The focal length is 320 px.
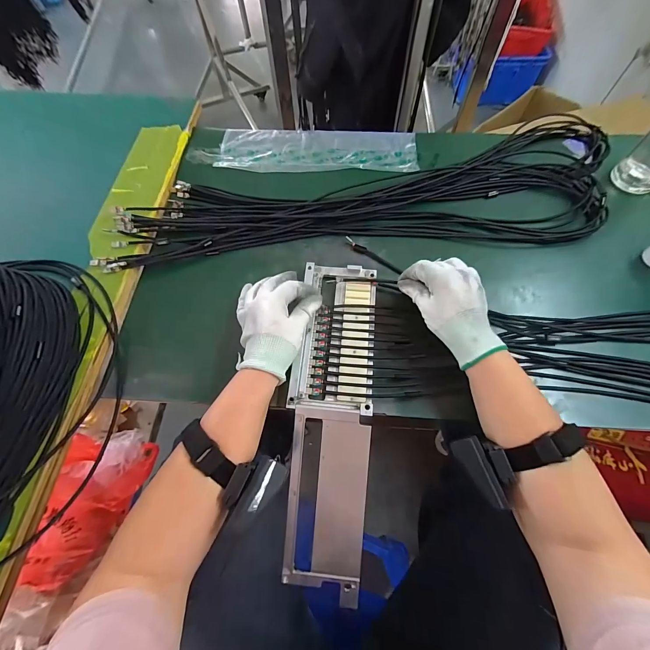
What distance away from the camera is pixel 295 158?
0.547 m

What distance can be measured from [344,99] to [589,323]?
0.632 meters

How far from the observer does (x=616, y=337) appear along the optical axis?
0.401 meters

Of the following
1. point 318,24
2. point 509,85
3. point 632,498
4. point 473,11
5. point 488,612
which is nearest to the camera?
point 488,612

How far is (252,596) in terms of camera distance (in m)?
0.344

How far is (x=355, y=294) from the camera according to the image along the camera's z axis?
17.07 inches

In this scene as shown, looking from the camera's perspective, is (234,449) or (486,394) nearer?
(234,449)

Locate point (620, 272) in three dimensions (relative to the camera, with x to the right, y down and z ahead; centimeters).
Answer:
(41.6, -7.4, 44.5)

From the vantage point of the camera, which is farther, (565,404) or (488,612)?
(565,404)

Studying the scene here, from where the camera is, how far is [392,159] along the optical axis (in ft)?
1.785

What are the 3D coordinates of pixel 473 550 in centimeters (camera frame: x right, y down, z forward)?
(15.8, 24.0, 33.6)

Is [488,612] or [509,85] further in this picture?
[509,85]

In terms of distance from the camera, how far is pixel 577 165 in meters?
0.508

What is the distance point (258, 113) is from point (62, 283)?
6.392 ft

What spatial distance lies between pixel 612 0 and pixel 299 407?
2372 millimetres

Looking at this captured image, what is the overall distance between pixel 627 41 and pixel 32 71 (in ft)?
9.062

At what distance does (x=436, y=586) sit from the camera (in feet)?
1.126

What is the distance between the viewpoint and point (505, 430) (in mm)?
325

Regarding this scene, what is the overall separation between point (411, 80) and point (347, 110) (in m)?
0.140

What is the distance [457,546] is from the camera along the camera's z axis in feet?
1.137

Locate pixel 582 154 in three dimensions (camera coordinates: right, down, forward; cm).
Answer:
(43.4, -28.6, 53.2)

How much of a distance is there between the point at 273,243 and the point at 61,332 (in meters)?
0.287

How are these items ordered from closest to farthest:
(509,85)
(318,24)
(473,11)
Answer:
1. (318,24)
2. (473,11)
3. (509,85)
